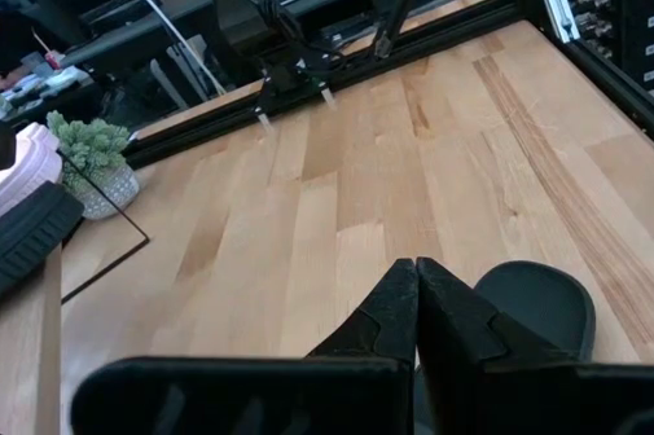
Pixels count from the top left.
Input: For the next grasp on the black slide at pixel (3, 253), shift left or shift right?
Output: left
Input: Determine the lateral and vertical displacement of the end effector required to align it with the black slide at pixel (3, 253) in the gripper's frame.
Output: left: 20.7 centimeters / down: 4.2 centimeters
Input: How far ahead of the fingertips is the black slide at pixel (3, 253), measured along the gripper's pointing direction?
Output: roughly 9.9 centimeters
